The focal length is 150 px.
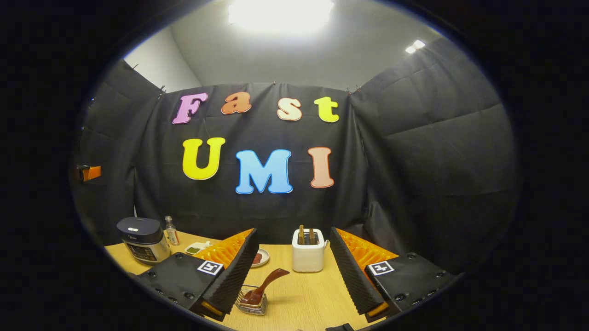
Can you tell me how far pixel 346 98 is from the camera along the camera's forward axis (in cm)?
114.2

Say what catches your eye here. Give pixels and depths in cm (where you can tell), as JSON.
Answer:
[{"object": "table", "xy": [313, 294]}, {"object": "closed cooker", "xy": [142, 238]}, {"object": "white holder", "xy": [308, 255], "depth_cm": 44.2}]

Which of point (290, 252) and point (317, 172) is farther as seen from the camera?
point (317, 172)

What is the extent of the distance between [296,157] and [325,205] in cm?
41.0

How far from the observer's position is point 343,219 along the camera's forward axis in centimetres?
93.2

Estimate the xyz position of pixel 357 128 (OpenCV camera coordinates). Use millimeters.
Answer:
(482, -353, 1048)

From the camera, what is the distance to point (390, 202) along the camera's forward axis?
2.408 ft

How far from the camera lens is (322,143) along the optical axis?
39.74 inches

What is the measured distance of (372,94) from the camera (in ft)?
2.899

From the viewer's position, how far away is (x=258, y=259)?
54.9 centimetres

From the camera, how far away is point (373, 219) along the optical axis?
0.816 meters

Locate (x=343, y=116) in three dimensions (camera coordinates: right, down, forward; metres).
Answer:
(0.378, -0.474, 1.084)

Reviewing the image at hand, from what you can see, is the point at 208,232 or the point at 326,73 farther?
the point at 326,73

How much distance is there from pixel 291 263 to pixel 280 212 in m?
0.405

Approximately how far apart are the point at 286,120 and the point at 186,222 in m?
1.137

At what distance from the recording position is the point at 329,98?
111.5 cm

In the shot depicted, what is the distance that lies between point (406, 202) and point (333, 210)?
1.628 feet

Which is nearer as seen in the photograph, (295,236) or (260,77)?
(295,236)
